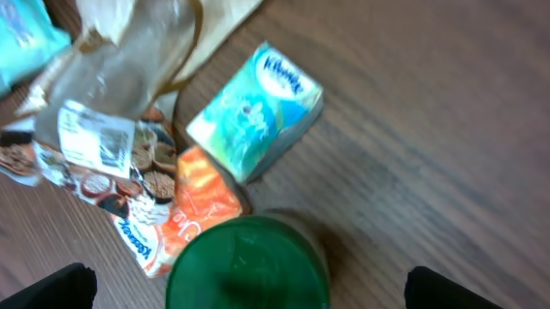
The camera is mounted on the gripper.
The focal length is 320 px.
Operator: Someone wants to drag the teal wipes pack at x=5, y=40 to the packet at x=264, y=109. Do they drag it right or left in the picture?
Robot: right
Operator: Moving the teal wipes pack toward the packet: up or down, as seen in the picture?
Robot: down
Operator: Is a 360 mm forward movement of the gripper going to undershoot the teal wipes pack with the fingertips? (yes/no)
Robot: No
